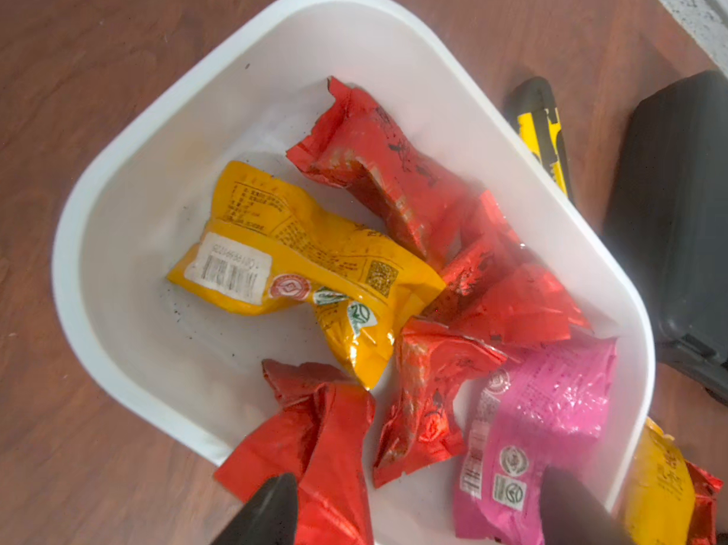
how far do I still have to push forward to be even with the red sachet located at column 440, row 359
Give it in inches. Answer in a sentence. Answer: The along-axis distance from the fingertips to the red sachet located at column 440, row 359 works out to 2.9 inches.
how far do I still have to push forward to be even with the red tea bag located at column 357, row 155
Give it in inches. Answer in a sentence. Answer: The along-axis distance from the fingertips to the red tea bag located at column 357, row 155 works out to 4.2 inches.
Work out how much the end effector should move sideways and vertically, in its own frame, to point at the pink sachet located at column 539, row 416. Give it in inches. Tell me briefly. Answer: Move 2.5 inches right and 3.2 inches down.
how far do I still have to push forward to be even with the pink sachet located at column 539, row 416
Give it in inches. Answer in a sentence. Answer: The along-axis distance from the fingertips to the pink sachet located at column 539, row 416 works out to 3.7 inches.
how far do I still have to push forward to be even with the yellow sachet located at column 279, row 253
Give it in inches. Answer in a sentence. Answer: The along-axis distance from the fingertips to the yellow sachet located at column 279, row 253 works out to 2.8 inches.
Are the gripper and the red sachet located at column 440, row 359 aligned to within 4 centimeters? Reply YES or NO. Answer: YES
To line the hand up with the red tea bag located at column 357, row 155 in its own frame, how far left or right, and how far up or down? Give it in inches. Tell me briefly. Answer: The gripper should go 1.1 inches left and 1.9 inches up.
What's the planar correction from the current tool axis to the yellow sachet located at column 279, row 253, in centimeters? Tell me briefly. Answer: It's 5.4 centimeters left and 2.2 centimeters up.
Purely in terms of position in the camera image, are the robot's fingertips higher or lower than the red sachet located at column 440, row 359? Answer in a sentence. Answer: In the camera image, the robot's fingertips appear lower than the red sachet located at column 440, row 359.
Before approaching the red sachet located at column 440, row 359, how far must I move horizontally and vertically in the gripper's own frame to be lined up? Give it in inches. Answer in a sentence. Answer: It's 0.3 inches right and 1.0 inches down in the gripper's frame.
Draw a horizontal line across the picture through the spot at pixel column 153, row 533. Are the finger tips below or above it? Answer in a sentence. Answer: The finger tips appear above the spot at pixel column 153, row 533 in the picture.
